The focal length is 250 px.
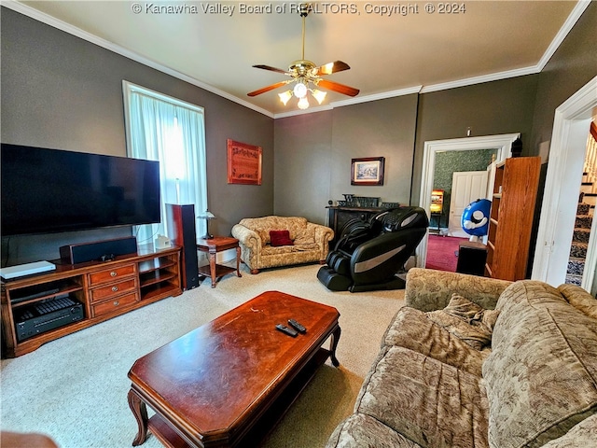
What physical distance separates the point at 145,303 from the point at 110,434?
1.55 meters

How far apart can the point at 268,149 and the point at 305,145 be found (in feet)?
2.61

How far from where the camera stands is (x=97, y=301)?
235 centimetres

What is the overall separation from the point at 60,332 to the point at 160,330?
79cm

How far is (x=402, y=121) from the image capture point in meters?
4.01

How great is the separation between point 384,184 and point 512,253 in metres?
2.07

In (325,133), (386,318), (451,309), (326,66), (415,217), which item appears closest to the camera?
(451,309)

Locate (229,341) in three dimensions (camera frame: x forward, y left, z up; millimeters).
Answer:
(1414, 393, -662)

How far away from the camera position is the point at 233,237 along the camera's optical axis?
13.7ft

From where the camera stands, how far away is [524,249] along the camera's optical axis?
2541 mm

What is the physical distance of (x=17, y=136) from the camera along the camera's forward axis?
2.18 meters

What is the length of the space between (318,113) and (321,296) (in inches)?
138

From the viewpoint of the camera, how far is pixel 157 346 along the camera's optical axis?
6.73 ft

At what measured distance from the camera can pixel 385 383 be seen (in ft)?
3.61

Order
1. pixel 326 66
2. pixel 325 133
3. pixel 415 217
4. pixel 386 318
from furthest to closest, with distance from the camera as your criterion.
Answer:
pixel 325 133 > pixel 415 217 > pixel 386 318 > pixel 326 66

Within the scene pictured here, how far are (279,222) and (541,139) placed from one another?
375 centimetres

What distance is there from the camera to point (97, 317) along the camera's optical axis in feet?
7.72

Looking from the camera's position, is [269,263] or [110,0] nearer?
[110,0]

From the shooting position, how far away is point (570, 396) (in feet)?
2.37

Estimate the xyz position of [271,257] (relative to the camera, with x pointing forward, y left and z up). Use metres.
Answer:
(3.89, 0.41, -0.52)

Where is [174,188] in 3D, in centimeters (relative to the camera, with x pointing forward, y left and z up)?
(353, 174, 51)

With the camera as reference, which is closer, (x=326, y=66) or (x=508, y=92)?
(x=326, y=66)

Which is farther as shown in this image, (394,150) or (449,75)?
(394,150)
